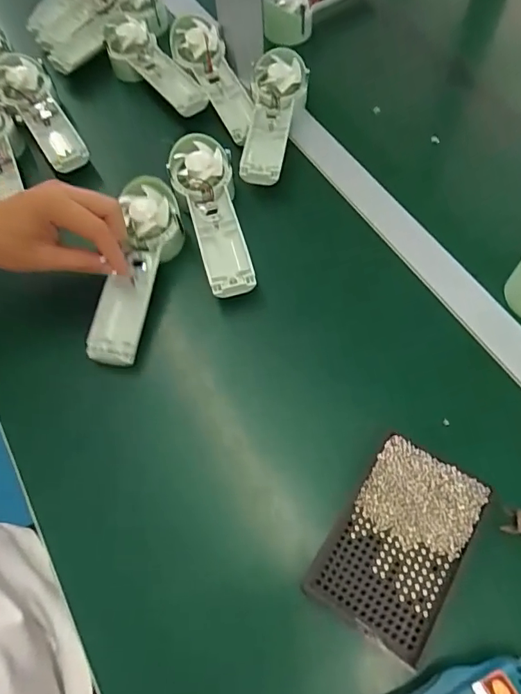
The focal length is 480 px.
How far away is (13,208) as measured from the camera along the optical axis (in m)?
0.38

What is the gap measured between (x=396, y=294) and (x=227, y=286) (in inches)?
9.31

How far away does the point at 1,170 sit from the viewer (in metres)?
0.54

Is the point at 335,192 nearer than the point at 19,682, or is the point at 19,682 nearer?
the point at 19,682

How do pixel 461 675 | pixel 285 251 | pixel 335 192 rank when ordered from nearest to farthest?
1. pixel 461 675
2. pixel 335 192
3. pixel 285 251

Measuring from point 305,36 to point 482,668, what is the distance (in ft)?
2.31

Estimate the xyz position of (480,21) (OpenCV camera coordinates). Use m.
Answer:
(0.348, -0.516, 0.754)

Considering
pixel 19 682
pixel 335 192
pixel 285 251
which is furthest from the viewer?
pixel 285 251

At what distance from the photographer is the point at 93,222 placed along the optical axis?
415 millimetres

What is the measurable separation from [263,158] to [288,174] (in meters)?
0.06

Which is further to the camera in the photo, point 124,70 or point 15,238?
point 124,70

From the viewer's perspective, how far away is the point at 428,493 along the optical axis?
34.9 centimetres

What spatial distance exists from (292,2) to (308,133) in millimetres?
193

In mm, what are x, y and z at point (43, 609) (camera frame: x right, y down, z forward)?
(-208, 252, 456)

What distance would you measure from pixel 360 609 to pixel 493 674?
0.09m

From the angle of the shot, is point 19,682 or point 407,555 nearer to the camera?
point 407,555

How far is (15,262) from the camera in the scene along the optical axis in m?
0.40

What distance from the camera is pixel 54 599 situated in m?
0.47

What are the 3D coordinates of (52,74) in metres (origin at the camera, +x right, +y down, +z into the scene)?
(-0.278, -0.364, 0.635)

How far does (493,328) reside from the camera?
43.8 centimetres

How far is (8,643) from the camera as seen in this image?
1.282ft

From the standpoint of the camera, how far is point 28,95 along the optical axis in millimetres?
567

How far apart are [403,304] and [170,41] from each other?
0.44 m
